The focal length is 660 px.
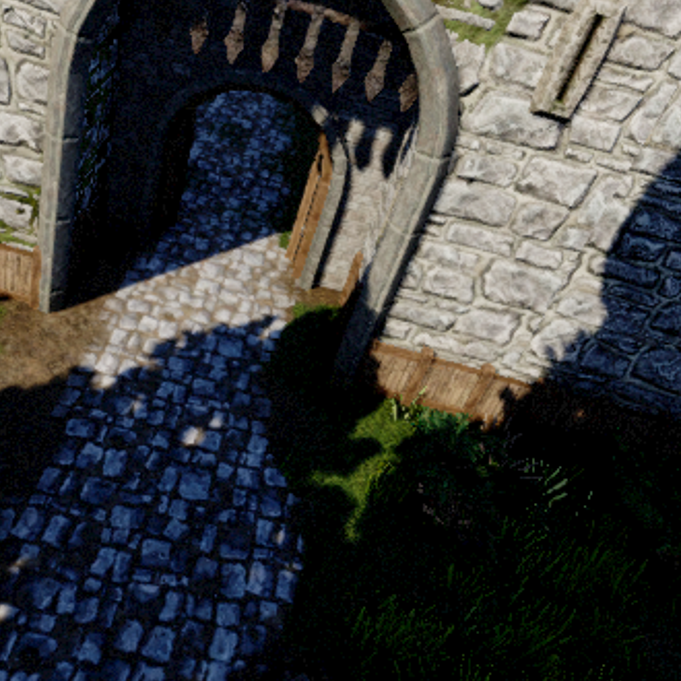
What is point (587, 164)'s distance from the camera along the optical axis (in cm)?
878

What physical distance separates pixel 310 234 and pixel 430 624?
691cm

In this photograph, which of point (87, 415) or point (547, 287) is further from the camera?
point (547, 287)

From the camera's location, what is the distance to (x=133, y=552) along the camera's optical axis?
26.4 ft

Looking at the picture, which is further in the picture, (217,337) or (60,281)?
(217,337)

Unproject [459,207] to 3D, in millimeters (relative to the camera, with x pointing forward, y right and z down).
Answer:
(9238, 1649, -1913)

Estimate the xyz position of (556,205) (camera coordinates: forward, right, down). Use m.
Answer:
(9.19, 2.96, -1.92)

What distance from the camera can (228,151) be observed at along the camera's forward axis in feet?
52.4

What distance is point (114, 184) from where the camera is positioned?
11870mm

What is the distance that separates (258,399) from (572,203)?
17.8 ft

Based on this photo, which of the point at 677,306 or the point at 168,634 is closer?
the point at 168,634

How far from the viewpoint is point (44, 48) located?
310 inches

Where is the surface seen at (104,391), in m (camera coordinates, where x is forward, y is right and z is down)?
(9.60, -3.45, 0.69)

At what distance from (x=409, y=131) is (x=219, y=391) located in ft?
17.3

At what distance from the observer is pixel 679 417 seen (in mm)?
11677

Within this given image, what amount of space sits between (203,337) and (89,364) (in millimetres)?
1942

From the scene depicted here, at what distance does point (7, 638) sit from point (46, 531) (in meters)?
1.19

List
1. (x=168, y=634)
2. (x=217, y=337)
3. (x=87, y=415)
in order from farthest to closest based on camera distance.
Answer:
(x=217, y=337), (x=87, y=415), (x=168, y=634)

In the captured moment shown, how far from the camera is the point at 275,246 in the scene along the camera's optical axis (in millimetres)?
13816

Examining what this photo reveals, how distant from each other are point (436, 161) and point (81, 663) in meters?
6.94

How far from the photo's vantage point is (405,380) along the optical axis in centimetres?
1113

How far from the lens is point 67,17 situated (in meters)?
7.43

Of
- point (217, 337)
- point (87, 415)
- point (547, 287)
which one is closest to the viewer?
point (87, 415)
